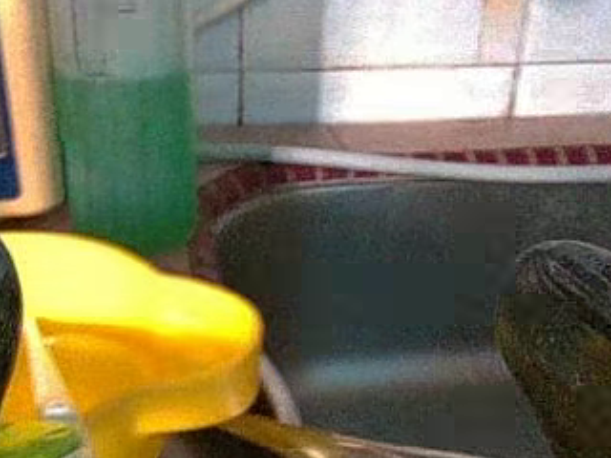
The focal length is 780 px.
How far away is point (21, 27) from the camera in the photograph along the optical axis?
297 mm

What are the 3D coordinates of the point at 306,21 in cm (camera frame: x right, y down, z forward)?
(0.0, -13.4, 50.0)

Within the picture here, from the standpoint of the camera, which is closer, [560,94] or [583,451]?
[583,451]

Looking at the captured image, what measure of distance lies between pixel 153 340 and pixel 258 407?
36 mm

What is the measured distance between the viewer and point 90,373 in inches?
8.82

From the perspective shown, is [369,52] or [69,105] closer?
[69,105]

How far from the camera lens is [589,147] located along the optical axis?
1.660ft

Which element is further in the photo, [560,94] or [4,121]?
[560,94]

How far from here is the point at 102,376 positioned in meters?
0.22

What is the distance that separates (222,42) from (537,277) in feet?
1.38

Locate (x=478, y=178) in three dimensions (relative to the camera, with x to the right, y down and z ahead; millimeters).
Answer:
(101, -30, 470)

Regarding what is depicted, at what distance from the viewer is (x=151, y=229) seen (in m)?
0.34

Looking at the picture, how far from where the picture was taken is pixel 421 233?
0.48 metres

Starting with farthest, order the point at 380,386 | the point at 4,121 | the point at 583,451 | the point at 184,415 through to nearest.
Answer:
the point at 380,386, the point at 4,121, the point at 184,415, the point at 583,451

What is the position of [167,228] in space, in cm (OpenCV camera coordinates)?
(-6.3, -0.1, 34.5)

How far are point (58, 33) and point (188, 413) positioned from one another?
0.19 m

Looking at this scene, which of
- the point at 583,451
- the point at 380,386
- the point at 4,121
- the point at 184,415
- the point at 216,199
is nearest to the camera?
the point at 583,451

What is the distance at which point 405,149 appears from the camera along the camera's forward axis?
48.9cm

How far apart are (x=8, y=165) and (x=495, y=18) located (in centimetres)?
34.7

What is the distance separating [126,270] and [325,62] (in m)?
0.32

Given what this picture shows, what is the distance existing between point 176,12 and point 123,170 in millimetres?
70

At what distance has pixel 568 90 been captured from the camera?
1.838 feet

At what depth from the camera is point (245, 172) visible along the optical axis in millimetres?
444
